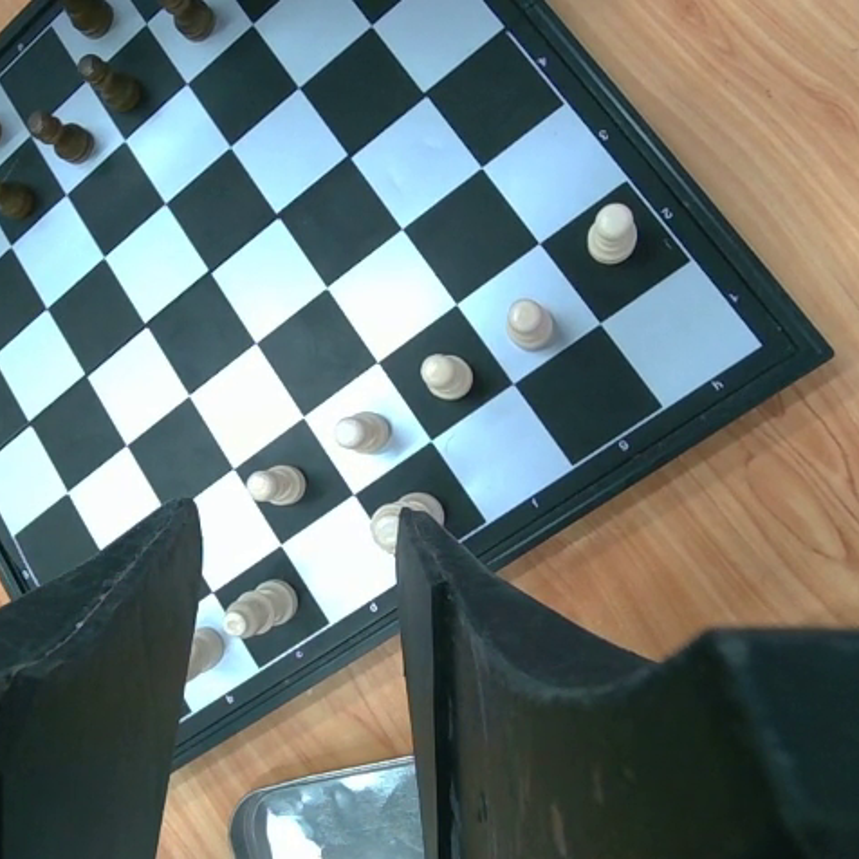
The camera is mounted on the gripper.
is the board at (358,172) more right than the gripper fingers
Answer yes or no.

yes

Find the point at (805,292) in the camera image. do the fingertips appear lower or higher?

lower

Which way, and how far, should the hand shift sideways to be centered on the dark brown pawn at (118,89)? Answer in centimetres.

left 8.0 centimetres

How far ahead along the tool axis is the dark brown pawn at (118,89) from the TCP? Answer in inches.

about 9.0 inches

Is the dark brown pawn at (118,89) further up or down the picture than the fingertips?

up

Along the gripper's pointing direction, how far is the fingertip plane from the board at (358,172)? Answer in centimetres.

about 18.2 centimetres

